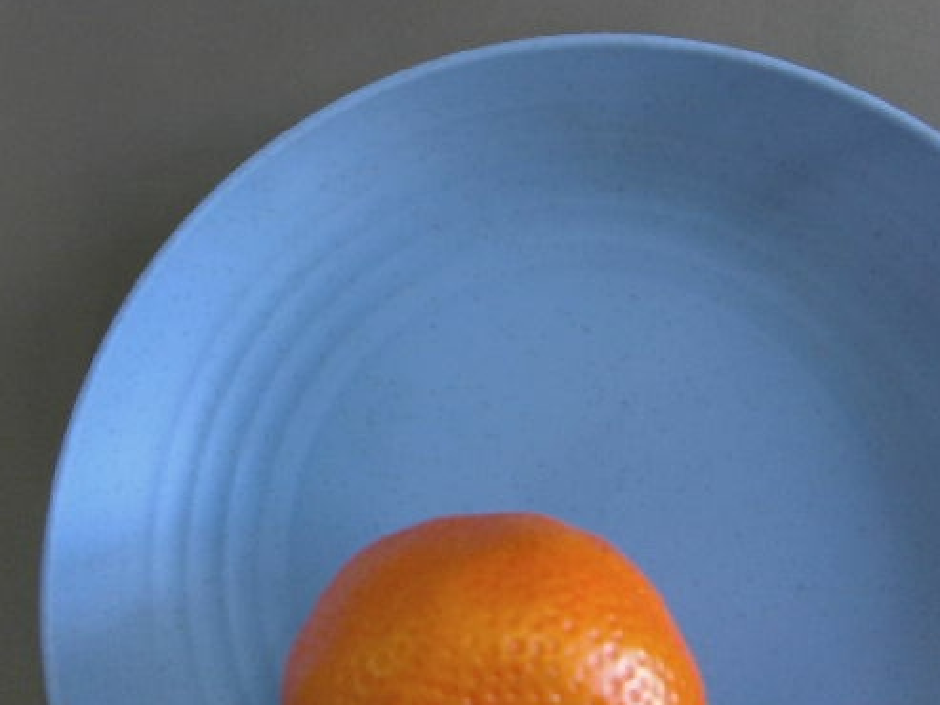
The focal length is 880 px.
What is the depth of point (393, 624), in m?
0.123
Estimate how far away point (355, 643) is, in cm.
12.4
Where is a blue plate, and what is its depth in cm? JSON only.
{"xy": [672, 296], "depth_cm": 19.7}
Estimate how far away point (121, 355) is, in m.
0.187
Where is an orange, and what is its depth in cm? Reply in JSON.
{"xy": [473, 618], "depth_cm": 12.1}
